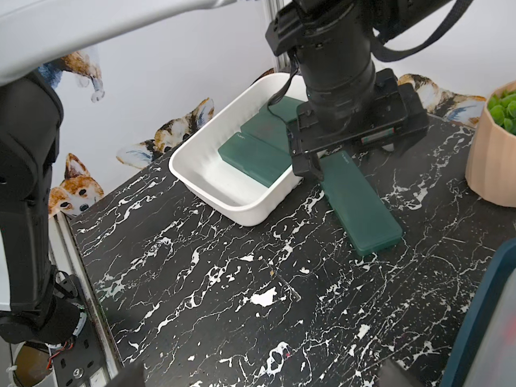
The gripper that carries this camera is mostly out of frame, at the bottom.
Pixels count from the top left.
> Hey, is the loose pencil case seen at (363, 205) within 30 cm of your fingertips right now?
No
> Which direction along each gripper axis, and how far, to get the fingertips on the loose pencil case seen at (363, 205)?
Right 16.0 cm, down 8.2 cm and forward 34.0 cm
